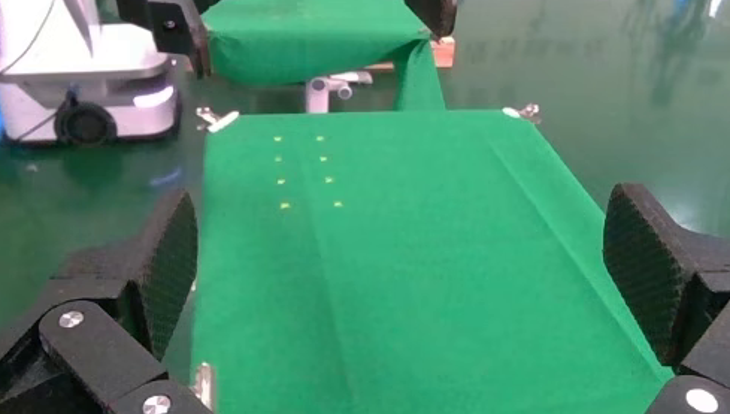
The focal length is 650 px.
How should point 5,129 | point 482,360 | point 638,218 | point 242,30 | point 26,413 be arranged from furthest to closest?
point 5,129 → point 242,30 → point 482,360 → point 638,218 → point 26,413

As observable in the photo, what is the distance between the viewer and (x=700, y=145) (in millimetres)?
1939

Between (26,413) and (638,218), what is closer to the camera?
(26,413)

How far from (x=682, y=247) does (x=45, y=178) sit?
5.806 ft

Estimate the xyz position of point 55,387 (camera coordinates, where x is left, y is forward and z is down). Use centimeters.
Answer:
(4.6, 9.7, 2.7)

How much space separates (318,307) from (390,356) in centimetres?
10.2

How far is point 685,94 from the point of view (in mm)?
2191

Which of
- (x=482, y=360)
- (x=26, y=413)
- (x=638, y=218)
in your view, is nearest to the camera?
(x=26, y=413)

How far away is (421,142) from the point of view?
100.8 centimetres

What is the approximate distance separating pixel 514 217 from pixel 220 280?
15.21 inches

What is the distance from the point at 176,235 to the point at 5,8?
5.818 feet

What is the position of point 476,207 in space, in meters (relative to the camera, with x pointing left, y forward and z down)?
(-0.150, 0.879, -0.001)

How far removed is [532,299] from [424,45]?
0.777 metres

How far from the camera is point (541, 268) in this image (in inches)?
30.84

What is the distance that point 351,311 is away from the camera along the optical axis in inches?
28.41

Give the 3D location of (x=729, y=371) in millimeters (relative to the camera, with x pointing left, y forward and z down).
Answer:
(-49, 89, 22)

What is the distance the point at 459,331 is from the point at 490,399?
0.088 meters

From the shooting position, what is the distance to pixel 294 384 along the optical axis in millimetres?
641

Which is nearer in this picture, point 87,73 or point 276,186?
point 276,186

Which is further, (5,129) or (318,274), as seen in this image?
(5,129)

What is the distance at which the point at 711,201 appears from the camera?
172.4 cm

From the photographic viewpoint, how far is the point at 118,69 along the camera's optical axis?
173.8 centimetres

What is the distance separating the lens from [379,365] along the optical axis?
2.177 feet
